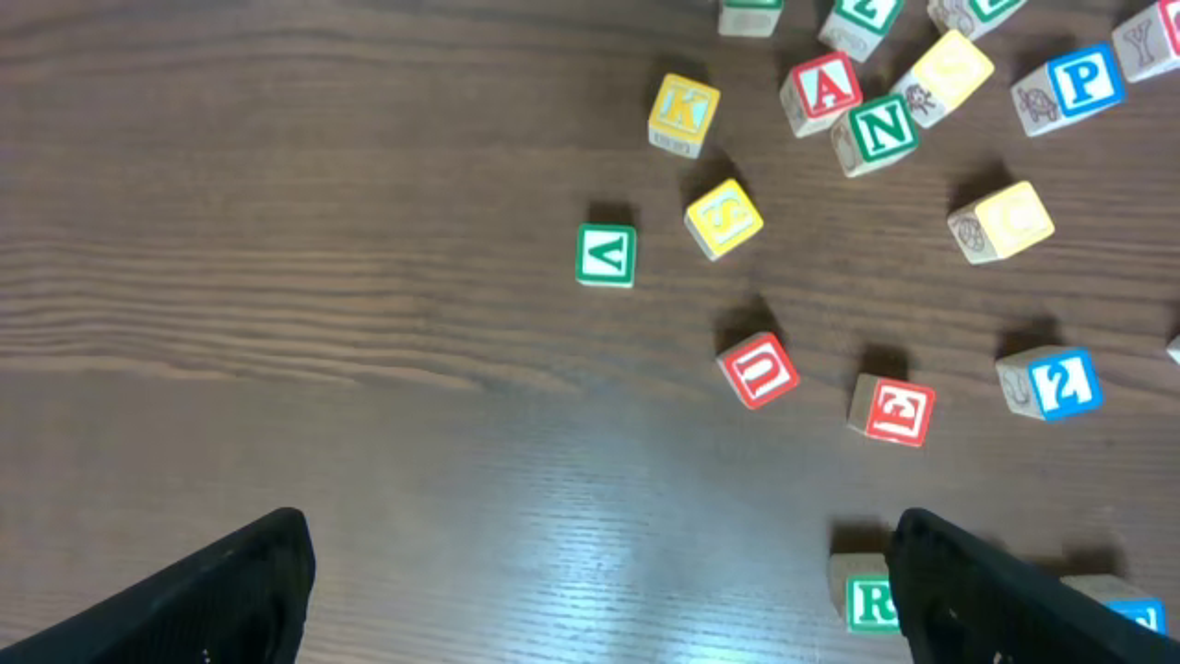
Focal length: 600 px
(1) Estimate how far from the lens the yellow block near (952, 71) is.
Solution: Approx. 11.8 inches
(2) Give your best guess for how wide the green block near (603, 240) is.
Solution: Approx. 1.2 inches
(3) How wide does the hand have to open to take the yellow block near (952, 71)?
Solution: Approx. 1.2 inches
